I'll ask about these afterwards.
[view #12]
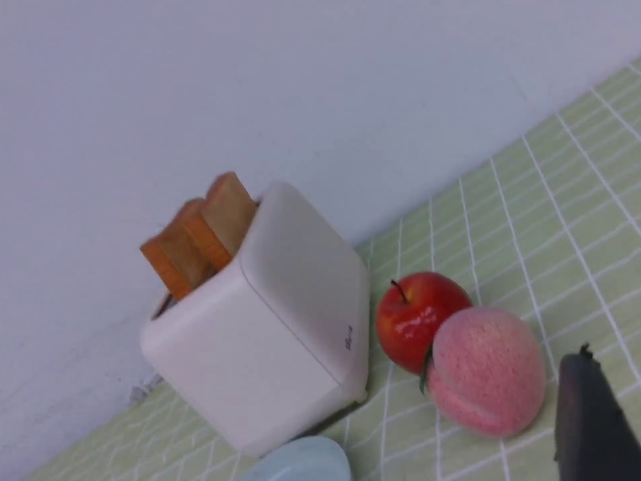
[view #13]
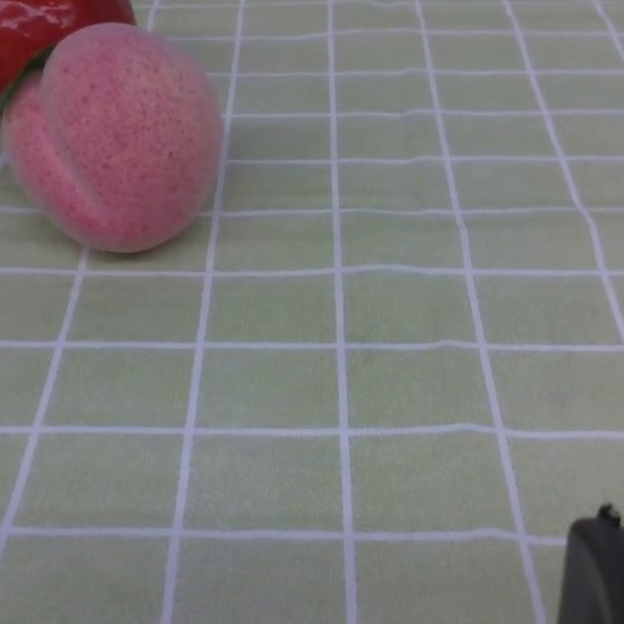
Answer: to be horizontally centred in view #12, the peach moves left.
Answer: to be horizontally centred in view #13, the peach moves right.
